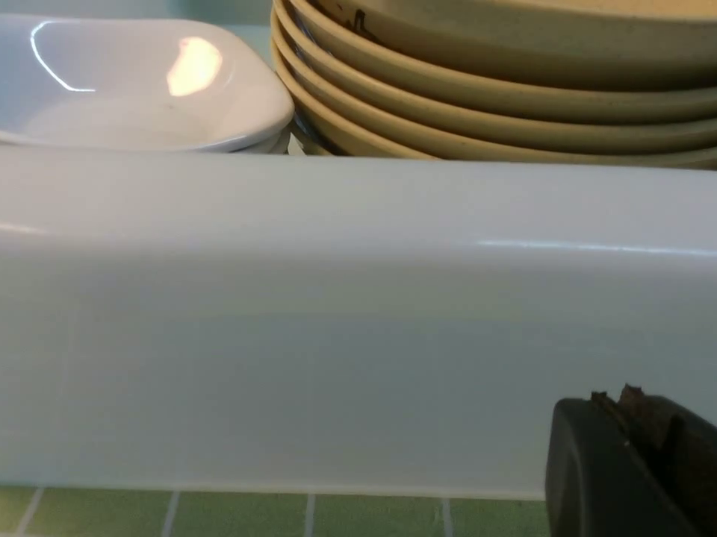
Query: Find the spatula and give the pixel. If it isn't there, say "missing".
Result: missing
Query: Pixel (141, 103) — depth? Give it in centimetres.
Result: 30.2
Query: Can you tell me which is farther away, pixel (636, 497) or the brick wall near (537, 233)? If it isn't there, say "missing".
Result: missing
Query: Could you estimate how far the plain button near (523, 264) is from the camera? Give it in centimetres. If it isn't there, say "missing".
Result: missing
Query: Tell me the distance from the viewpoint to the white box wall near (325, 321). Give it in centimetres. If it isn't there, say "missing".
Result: 16.1
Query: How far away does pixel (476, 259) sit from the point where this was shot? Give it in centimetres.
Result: 14.4
